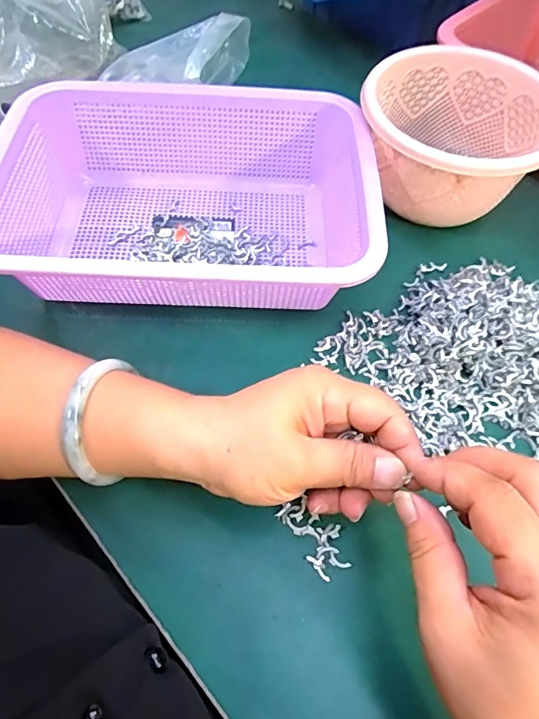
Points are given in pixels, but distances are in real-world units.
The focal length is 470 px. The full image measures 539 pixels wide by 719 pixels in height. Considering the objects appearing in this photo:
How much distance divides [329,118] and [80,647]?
0.379 meters

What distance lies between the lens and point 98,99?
1.195 feet

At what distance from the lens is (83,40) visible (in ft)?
1.466

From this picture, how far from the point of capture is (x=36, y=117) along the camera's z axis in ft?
1.165

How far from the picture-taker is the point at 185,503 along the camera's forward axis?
0.281 m

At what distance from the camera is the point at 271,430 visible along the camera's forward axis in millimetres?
218

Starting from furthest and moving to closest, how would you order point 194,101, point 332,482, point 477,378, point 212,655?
point 194,101
point 477,378
point 212,655
point 332,482

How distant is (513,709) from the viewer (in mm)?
164

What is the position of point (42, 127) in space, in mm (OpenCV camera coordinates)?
(-179, -183, 362)

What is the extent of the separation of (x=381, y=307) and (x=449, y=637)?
230mm

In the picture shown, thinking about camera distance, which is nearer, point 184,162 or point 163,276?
point 163,276

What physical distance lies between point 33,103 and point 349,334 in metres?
0.295

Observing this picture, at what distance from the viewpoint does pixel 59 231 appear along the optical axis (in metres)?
0.377

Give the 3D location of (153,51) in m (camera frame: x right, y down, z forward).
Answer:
(-0.116, -0.307, 0.460)

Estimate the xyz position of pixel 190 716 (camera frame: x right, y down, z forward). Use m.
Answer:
(-0.035, 0.156, 0.211)

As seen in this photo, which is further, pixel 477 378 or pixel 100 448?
pixel 477 378

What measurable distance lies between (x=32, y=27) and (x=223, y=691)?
0.526 m

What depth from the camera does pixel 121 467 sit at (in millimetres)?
248

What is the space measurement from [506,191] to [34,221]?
363 mm

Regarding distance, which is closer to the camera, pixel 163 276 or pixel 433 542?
pixel 433 542

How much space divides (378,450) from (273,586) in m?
0.100

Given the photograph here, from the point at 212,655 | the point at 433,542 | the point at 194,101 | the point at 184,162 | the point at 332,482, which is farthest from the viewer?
the point at 184,162

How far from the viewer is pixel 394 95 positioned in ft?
1.315
